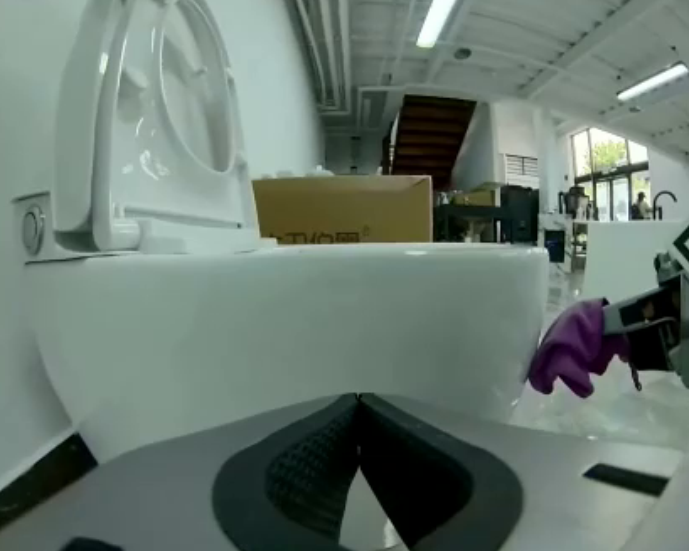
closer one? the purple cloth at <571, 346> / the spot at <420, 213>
The purple cloth at <571, 346>
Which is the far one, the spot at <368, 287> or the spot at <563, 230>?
The spot at <563, 230>
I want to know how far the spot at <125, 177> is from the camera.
About 0.19 metres
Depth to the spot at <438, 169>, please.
About 4.43 metres
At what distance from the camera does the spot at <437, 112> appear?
About 3.54 metres
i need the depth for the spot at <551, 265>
About 2.69 metres
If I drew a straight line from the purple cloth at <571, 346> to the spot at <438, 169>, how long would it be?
About 4.95 metres
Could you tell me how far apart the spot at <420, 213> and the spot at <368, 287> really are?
About 0.72 metres
